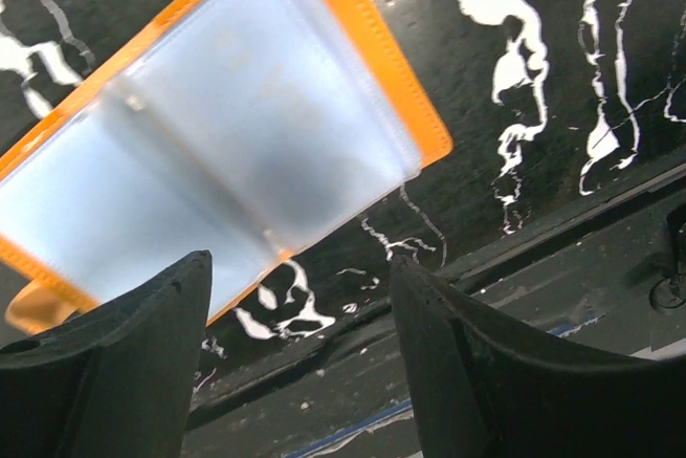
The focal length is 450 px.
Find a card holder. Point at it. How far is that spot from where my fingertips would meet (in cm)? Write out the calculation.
Where the fingertips would meet: pixel (297, 265), depth ≈ 14.9 cm
Card holder: pixel (252, 122), depth ≈ 15.4 cm
Forward = object depth − fingertip depth = 15.4 − 14.9 = 0.5 cm
Right of the fingertips ≈ -1.5 cm
Down from the fingertips ≈ -4.8 cm
Straight-line distance = √(forward² + right² + down²) = √(0.5² + (-1.5)² + (-4.8)²) = 5.1 cm
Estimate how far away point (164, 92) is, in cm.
14.4
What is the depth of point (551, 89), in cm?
17.8
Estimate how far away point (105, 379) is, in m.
0.07
